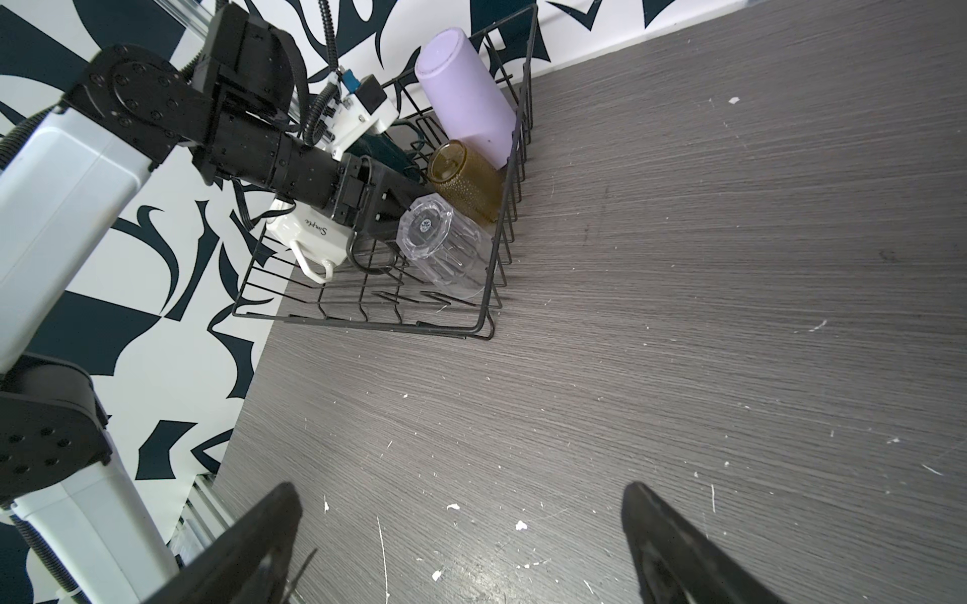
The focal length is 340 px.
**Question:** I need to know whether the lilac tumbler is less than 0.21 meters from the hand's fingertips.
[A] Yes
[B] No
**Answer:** [B]

